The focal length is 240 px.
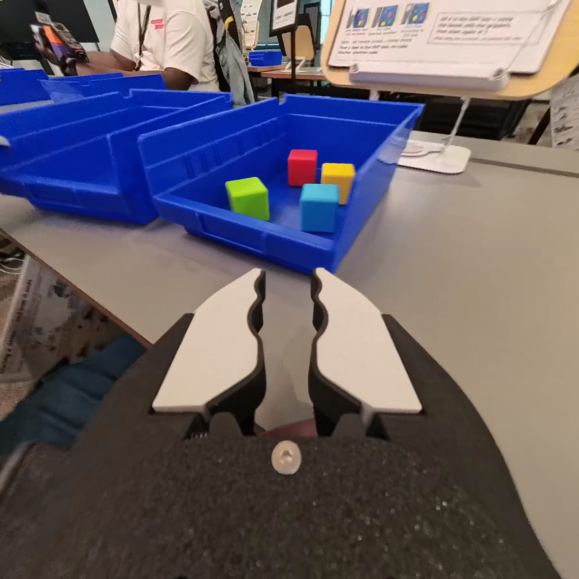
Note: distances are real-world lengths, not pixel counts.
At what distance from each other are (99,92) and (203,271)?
0.85 m

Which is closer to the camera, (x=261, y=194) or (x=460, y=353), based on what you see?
(x=460, y=353)

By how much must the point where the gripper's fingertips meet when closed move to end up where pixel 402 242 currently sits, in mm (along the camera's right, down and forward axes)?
(130, -45, 136)

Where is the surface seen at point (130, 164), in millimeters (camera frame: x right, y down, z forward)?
(-173, -135, 264)

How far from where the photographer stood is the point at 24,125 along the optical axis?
1.057ft

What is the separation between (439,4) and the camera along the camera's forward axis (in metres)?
0.33

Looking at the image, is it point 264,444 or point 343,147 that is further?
point 343,147

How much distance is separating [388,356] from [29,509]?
30.1 cm

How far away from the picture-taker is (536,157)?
46.9 cm

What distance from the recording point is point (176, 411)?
6.2 cm

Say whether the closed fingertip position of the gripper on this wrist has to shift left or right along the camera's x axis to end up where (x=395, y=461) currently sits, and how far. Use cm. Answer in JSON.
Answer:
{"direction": "right", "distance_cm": 2.2}

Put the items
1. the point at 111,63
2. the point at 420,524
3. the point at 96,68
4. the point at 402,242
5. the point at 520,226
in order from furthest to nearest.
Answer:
the point at 111,63, the point at 96,68, the point at 520,226, the point at 402,242, the point at 420,524

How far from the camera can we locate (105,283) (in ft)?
0.78

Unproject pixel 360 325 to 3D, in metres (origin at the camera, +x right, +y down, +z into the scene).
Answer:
(0.026, 0.013, 0.089)

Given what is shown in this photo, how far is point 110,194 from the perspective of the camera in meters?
0.26

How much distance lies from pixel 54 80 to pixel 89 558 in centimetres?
112.3

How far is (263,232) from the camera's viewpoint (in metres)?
0.21

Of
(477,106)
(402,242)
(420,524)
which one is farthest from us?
(477,106)

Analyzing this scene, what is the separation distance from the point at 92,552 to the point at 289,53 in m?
3.31

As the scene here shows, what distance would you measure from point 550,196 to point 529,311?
0.28 m

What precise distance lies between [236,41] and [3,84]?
1001 mm

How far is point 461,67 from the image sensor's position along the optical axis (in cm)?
32.9

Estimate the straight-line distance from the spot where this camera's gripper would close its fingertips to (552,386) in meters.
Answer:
0.19

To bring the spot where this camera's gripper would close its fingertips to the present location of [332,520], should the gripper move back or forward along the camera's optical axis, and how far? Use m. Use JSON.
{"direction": "back", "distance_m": 0.102}

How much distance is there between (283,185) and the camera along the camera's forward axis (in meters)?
0.39

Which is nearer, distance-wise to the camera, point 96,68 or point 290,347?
point 290,347

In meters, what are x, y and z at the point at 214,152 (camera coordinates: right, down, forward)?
(-0.092, -0.168, 0.299)
